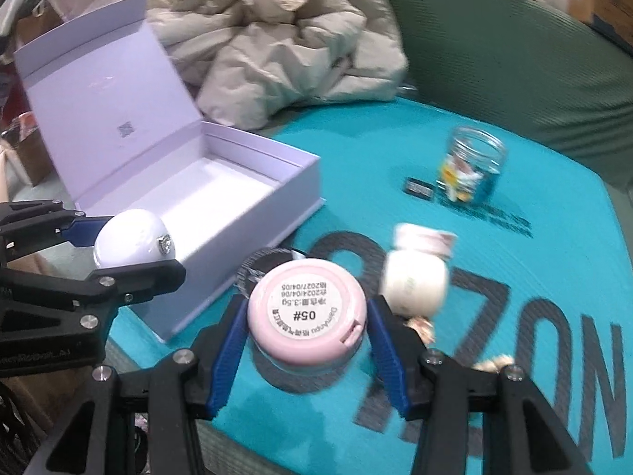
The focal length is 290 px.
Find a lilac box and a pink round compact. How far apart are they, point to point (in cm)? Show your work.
Lilac box: pixel (127, 138), depth ~ 31.7 cm
Pink round compact: pixel (308, 308), depth ~ 9.2 cm
Gap in the image plane ~ 28.1 cm
Depth gap = 31.7 - 9.2 = 22.5 cm
Straight-line distance = sqrt(gap in the image plane**2 + depth gap**2) = sqrt(28.1**2 + 22.5**2) = 36.0 cm
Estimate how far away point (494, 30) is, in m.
0.38
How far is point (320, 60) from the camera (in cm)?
42.8
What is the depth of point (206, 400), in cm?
6.1
